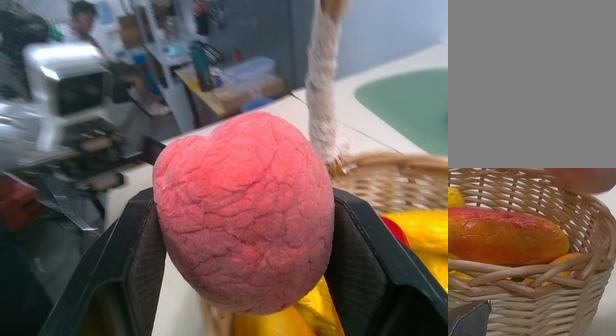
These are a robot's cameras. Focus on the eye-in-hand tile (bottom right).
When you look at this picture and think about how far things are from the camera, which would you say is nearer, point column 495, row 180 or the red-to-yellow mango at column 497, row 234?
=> The red-to-yellow mango at column 497, row 234.
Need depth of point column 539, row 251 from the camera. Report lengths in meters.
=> Approx. 0.231 meters.
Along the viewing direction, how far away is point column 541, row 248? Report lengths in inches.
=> Approx. 9.1 inches.
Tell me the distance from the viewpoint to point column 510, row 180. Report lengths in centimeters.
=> Approx. 30.1 centimeters.
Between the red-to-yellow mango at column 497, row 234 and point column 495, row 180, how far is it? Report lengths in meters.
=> Approx. 0.106 meters.
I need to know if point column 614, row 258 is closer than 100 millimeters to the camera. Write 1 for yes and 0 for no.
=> 0
